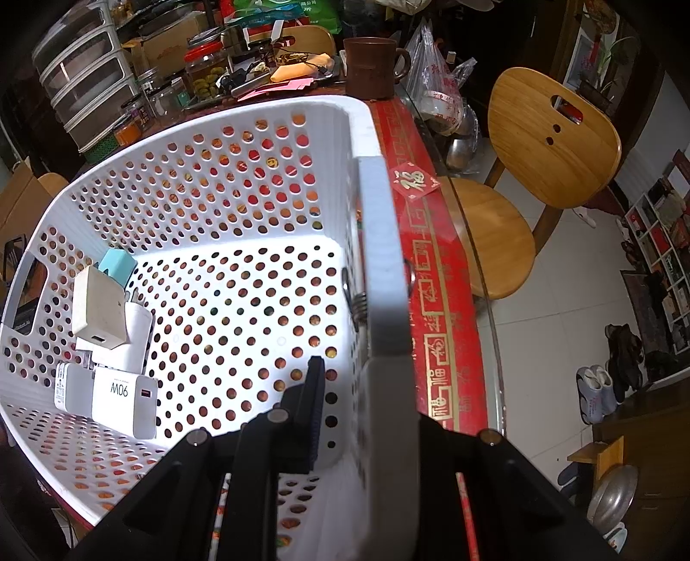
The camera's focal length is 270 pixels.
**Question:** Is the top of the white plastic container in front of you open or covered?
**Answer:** Open, with no cover

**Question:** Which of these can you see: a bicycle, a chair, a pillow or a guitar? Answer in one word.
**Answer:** Chair

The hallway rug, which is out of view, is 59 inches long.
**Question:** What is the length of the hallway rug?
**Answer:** The hallway rug is 59 inches long.

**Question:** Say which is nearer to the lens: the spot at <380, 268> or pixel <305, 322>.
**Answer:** spot at <380, 268>

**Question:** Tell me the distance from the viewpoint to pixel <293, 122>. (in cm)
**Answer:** 13.9

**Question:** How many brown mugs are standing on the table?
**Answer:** There is one brown mug on the table.

